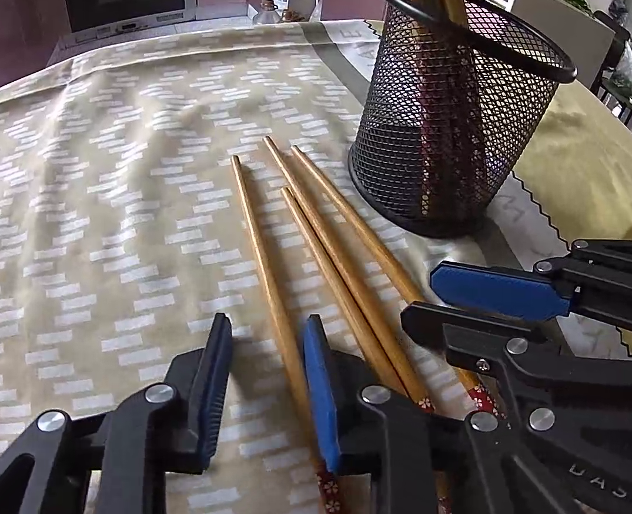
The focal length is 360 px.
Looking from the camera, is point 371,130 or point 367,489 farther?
point 371,130

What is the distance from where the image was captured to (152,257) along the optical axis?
137 mm

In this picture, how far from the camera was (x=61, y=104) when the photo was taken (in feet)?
0.59

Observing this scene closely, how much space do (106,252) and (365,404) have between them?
0.12m

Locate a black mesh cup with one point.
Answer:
(456, 138)

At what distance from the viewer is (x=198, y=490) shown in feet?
0.31

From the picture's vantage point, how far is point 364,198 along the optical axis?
174mm

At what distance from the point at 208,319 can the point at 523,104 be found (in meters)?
0.14

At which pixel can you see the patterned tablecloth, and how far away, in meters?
(74, 220), 0.139 meters

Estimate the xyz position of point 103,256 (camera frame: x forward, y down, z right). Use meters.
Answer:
(0.133, 0.001, -0.088)

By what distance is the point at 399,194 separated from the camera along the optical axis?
16.1 centimetres

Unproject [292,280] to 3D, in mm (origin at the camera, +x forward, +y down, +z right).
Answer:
(143, 9, -9)

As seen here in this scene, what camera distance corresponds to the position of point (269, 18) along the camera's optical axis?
1.42 m

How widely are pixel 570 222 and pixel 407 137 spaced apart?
14.7cm

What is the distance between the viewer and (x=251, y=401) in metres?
0.12

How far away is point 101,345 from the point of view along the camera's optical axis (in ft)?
0.37

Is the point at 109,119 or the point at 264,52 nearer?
the point at 109,119

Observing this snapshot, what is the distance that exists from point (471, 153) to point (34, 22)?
2.12 meters

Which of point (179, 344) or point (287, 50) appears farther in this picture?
point (287, 50)
